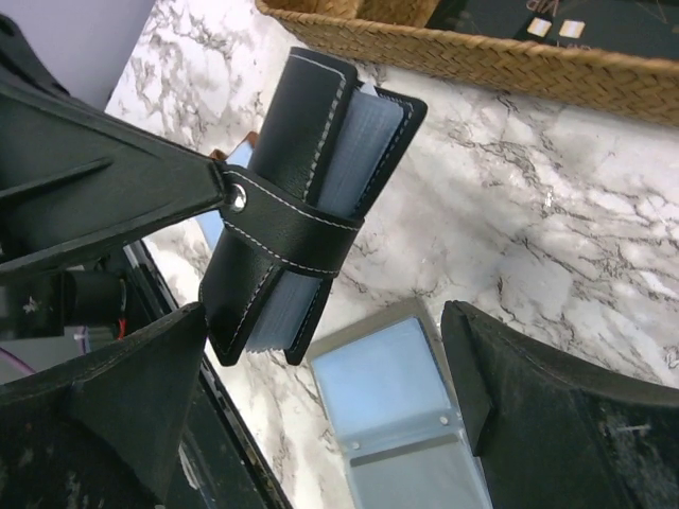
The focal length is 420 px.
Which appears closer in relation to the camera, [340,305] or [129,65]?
[340,305]

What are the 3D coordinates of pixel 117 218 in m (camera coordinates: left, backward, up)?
(0.072, -0.131, 0.012)

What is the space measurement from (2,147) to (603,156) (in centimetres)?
27.2

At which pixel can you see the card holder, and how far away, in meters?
(302, 180), 0.120 meters

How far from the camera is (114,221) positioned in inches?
5.16

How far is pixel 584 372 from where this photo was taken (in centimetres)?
8.2

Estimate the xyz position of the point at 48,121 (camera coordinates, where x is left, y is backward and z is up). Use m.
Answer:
(0.092, -0.129, 0.043)

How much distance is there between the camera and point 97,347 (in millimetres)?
518

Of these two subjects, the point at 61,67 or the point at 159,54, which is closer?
the point at 159,54

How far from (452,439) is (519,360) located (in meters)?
0.190

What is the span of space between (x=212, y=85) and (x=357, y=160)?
0.368 metres

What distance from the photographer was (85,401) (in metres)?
0.080

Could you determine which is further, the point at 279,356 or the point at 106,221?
the point at 279,356

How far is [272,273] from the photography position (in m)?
0.132

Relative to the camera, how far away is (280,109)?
12.5 cm

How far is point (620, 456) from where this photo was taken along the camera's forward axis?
57 millimetres

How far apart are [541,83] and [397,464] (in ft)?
0.808

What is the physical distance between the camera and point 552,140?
24.4cm
